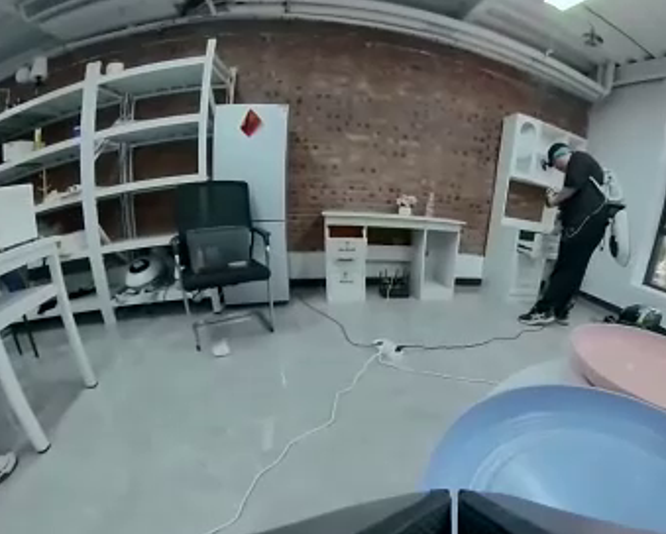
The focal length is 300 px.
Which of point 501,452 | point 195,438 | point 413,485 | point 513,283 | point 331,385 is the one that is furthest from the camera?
point 513,283

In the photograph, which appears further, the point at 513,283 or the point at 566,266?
the point at 513,283

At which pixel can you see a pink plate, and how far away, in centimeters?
(665, 368), 21.0 centimeters

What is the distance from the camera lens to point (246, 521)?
690mm

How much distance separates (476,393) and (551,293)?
1349 mm

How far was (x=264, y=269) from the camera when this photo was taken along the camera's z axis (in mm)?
1843

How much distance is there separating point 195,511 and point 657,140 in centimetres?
417.0

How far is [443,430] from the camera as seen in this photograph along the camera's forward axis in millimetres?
950

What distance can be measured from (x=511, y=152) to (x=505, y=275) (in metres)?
1.241

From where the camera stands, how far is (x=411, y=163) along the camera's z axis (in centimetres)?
285.7

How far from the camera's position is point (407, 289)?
273.7 cm

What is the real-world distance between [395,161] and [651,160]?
2569 mm

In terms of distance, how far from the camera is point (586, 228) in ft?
5.353

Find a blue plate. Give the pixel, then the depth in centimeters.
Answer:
(604,454), 10.1 centimeters

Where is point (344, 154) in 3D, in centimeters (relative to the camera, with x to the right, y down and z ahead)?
(7.0, -103.3, 284.0)

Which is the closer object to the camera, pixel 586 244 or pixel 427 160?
pixel 586 244

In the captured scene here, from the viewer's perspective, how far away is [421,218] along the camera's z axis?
8.118ft

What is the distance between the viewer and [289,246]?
2.977m

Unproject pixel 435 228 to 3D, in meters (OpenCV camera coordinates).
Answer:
(0.828, -0.348, 2.451)
